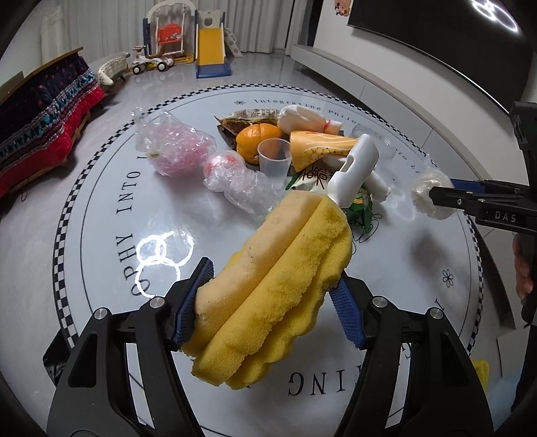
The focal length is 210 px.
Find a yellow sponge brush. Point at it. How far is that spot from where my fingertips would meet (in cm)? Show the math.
Where the fingertips would meet: at (269, 268), depth ~ 13.1 cm
Yellow sponge brush: at (280, 290), depth ~ 8.1 cm
Forward = object depth - fingertip depth = 8.1 - 13.1 = -5.0 cm
Right of the fingertips ~ 0.5 cm
Down from the fingertips ~ -0.4 cm
Total distance = sqrt(forward**2 + right**2 + down**2) = sqrt((-5.0)**2 + 0.5**2 + (-0.4)**2) = 5.0 cm
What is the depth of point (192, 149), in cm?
23.3
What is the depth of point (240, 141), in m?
0.28
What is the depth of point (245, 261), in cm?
8.9
